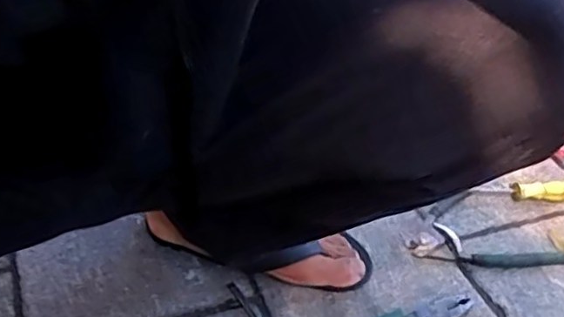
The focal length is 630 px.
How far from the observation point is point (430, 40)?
0.386 metres

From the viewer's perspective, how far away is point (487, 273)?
0.751 metres

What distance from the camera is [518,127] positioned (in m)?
0.379

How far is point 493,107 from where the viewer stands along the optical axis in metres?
0.376

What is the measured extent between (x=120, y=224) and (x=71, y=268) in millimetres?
86

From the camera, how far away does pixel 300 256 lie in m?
0.698

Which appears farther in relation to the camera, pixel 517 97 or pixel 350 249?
pixel 350 249

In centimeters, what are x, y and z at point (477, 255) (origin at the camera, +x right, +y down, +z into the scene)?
(23.5, 11.8, 77.3)

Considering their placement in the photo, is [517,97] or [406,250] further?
[406,250]

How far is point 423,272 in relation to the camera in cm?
75.1

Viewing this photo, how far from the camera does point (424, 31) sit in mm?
388

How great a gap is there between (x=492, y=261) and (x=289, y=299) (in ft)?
0.840

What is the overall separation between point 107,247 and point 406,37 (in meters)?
0.464

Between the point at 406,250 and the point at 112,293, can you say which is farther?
the point at 406,250

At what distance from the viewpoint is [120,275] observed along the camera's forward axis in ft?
2.266

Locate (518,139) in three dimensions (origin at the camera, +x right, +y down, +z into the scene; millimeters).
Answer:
(139, -11, 383)

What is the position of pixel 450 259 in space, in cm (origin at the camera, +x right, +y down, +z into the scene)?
(20.0, 12.0, 76.1)

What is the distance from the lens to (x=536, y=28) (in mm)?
370

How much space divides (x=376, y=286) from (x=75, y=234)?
355mm

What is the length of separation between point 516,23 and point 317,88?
0.126 meters

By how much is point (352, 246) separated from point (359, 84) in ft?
1.164

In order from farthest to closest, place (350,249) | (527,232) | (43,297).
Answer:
(527,232)
(350,249)
(43,297)

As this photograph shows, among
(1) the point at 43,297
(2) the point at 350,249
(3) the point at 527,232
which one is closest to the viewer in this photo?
(1) the point at 43,297
